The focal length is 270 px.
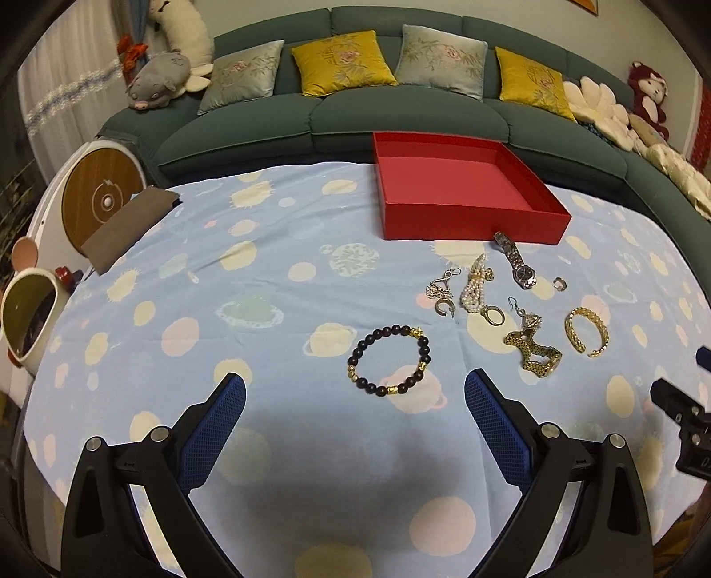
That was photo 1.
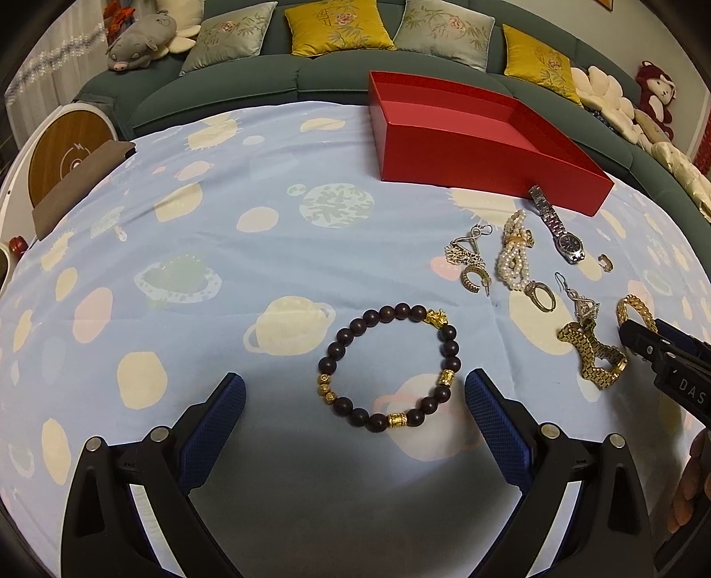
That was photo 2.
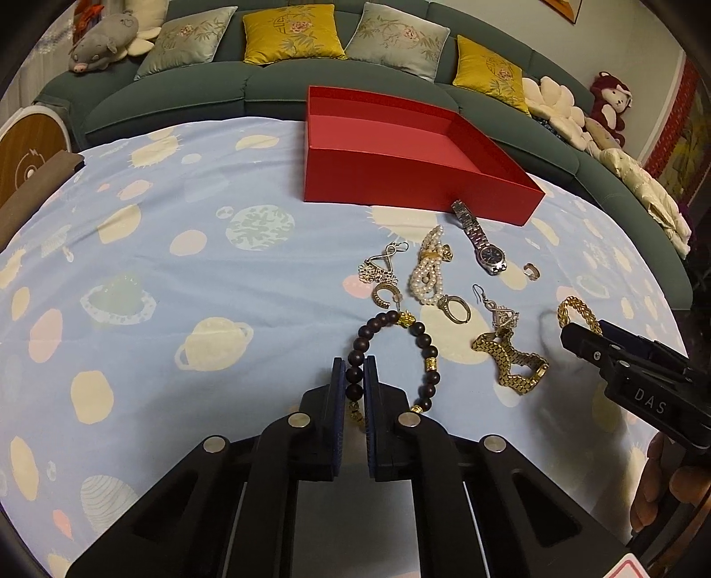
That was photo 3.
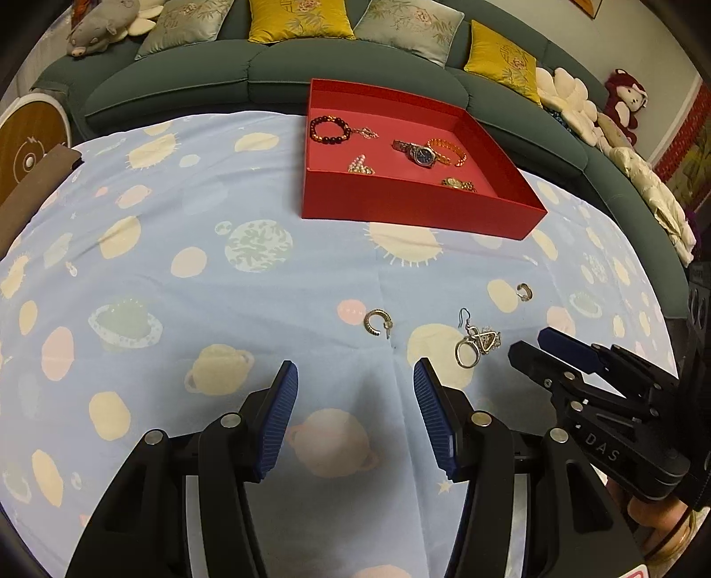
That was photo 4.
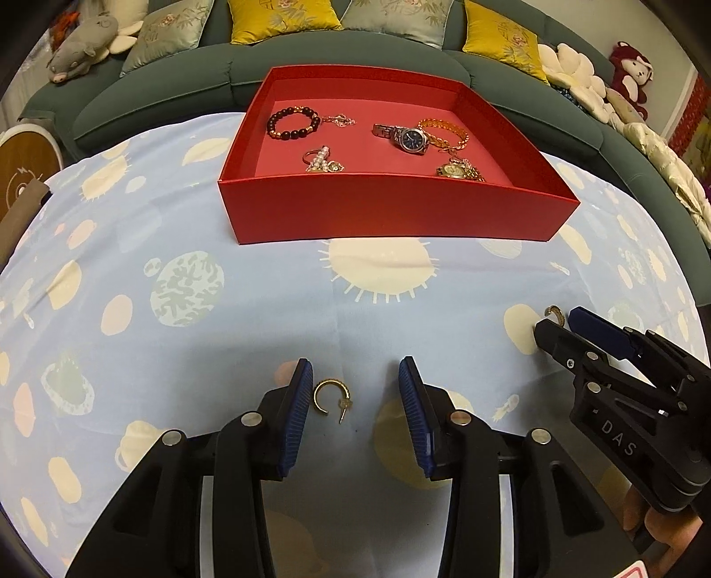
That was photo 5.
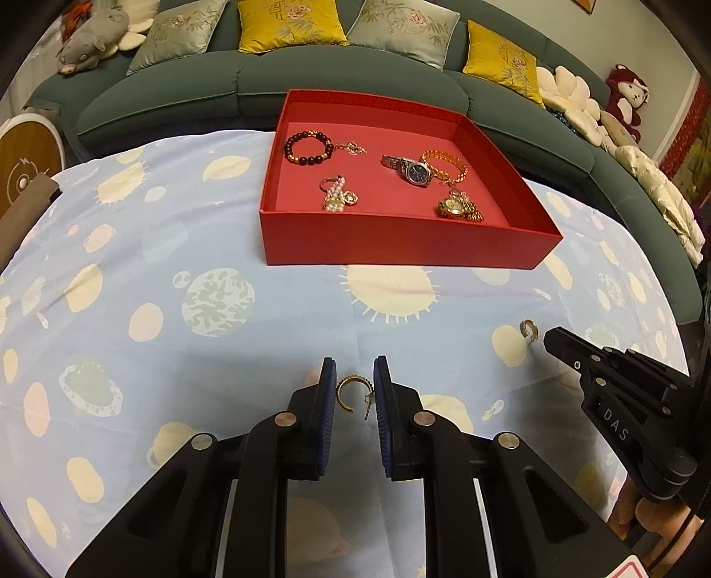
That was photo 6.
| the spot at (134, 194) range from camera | 19.8 centimetres |
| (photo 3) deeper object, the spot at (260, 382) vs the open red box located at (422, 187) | the open red box located at (422, 187) |
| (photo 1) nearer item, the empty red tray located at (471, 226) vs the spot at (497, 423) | the spot at (497, 423) |
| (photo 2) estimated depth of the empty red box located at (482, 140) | 15.9 centimetres |
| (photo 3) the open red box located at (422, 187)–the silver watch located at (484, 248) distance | 7.3 centimetres |
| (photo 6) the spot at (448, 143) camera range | 33.0 centimetres |
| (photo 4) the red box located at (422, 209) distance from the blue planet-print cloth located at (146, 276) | 22.6 centimetres |
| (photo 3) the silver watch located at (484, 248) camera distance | 21.3 centimetres |
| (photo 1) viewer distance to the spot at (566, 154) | 71.6 centimetres |
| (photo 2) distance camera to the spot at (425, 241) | 16.5 centimetres |
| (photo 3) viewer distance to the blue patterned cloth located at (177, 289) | 14.5 centimetres |
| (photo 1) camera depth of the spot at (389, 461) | 16.4 centimetres |
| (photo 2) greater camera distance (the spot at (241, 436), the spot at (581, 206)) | the spot at (581, 206) |
